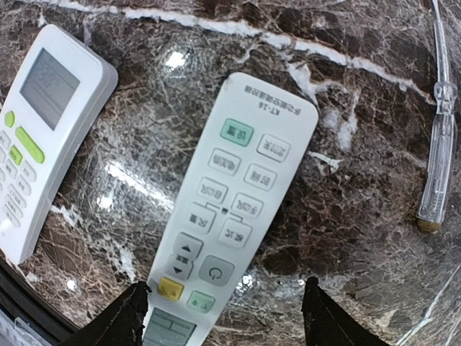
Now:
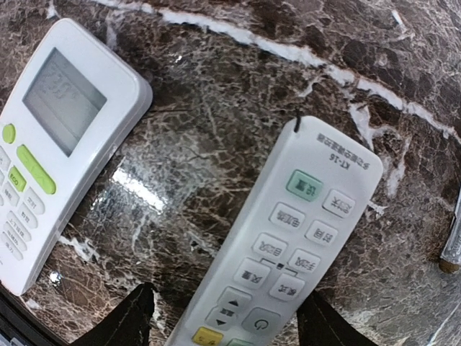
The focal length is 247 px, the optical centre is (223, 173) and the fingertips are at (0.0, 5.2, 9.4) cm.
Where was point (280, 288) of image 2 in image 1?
[227, 233]
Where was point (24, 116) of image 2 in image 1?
[21, 104]
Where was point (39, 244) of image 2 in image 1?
[32, 210]
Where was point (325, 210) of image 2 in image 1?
[259, 154]
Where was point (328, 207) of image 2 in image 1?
[262, 151]
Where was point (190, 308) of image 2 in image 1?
[153, 260]
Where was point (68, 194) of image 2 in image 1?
[54, 160]
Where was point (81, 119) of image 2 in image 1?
[62, 100]
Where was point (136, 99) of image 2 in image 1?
[101, 78]
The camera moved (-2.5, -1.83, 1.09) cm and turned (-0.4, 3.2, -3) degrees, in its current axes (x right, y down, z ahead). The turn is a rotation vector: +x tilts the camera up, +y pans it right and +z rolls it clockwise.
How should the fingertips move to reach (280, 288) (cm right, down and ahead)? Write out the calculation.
Match in image 1: (227, 233)
Lens distortion: too large to triangulate
Depth ≈ 8.0 cm
Right of the camera ≈ 2.0 cm
Down from the camera ≈ 4.1 cm
From the fingertips = (right, down, depth) - fingertips = (2.0, 4.1, 8.0) - (0.0, 5.2, 9.4) = (2.0, -1.1, -1.4) cm
Between the fingers? maybe
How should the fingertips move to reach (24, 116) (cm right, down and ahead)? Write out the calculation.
Match in image 1: (21, 104)
Lens distortion: too large to triangulate
Depth ≈ 7.6 cm
Right of the camera ≈ -8.1 cm
Down from the camera ≈ -2.3 cm
From the fingertips = (right, down, depth) - fingertips = (-8.1, -2.3, 7.6) - (0.0, 5.2, 9.4) = (-8.1, -7.5, -1.8) cm
Between the fingers? no
